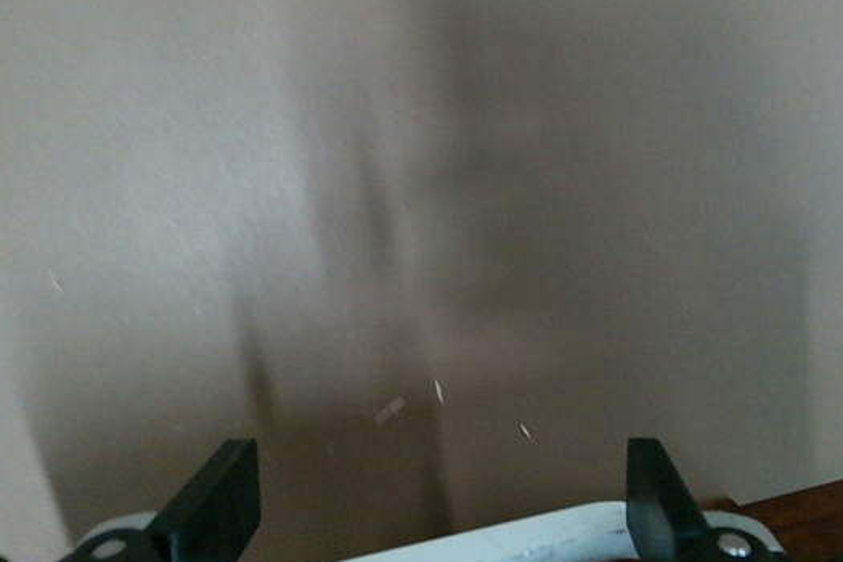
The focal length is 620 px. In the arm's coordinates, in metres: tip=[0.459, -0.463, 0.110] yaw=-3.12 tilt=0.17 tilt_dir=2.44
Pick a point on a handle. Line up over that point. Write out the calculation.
Handle: at (492, 551)
Going straight down, the gripper lands at: (423, 309)
Offset right in the image ≈ 0.014 m
Offset up in the image ≈ -0.037 m
Image right, in the arm's axes = (cos(yaw), sin(yaw)) = (cos(-3.12), sin(-3.12)) = (-1.000, -0.022)
Image up, in the arm's axes = (-sin(yaw), cos(yaw)) = (0.022, -1.000)
Move = offset right * image right + offset up * image up = 0.014 * (-1.000, -0.022) + (-0.037) * (0.022, -1.000) = (-0.015, 0.037) m
Target = tip + move = (0.459, -0.463) + (-0.015, 0.037) = (0.444, -0.426) m
Distance to move = sqrt((-0.015)^2 + 0.037^2) = 0.040 m
Already lined up (within 0.02 m)? 0.040 >= 0.02, so no
